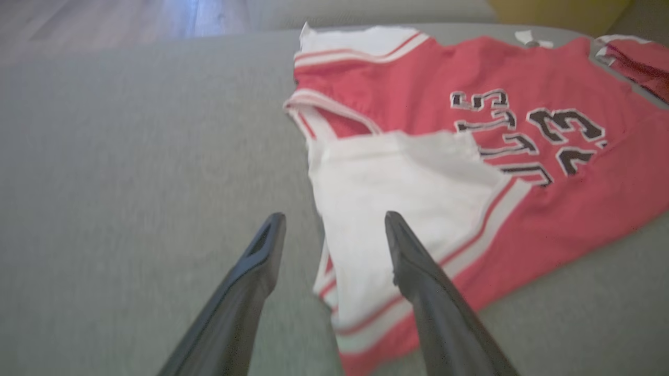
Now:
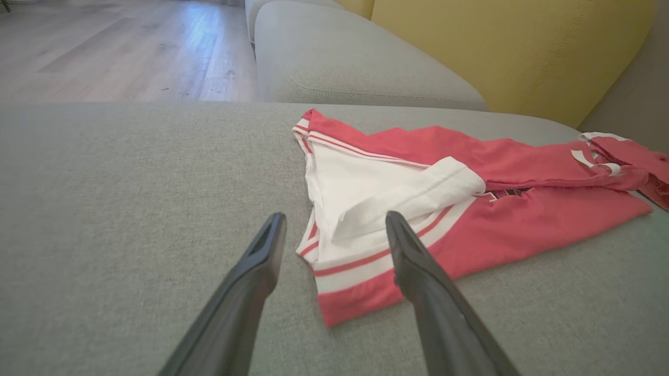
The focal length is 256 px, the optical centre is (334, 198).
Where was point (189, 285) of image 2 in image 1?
[198, 191]
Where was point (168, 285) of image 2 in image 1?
[179, 191]
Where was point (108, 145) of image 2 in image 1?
[106, 83]
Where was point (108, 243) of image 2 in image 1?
[122, 163]
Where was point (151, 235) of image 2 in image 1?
[159, 153]
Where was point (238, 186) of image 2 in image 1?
[233, 107]
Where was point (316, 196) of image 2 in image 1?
moved
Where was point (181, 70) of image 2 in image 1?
[169, 19]
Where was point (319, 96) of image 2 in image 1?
[313, 23]
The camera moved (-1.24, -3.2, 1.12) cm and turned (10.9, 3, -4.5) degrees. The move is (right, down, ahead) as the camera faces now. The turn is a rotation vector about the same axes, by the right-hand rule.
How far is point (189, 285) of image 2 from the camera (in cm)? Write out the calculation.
Same point in image 1: (198, 191)
Lens distortion: small
Without the rotation = (198, 191) rotated by (-10.9, -3, 4.5) degrees = (178, 229)
Parallax in y = 229 - 285 = -56 px
Pixels from centre = 229 - 198 = 31 px
Depth = (focal length · move down - pixels from centre · move ahead) / parallax = (256 · (-3.2) - 31 · 1.12) / (-56) = (-819.2 - 34.72) / (-56) = -853.92 / (-56) = 15.2 cm
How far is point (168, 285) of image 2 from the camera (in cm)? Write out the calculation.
Same point in image 1: (179, 191)
Lens distortion: small
Without the rotation = (179, 191) rotated by (-10.9, -3, 4.5) degrees = (158, 227)
Parallax in y = 227 - 285 = -58 px
Pixels from centre = 227 - 198 = 29 px
Depth = (focal length · move down - pixels from centre · move ahead) / parallax = (256 · (-3.2) - 29 · 1.12) / (-58) = (-819.2 - 32.48) / (-58) = -851.68 / (-58) = 14.7 cm
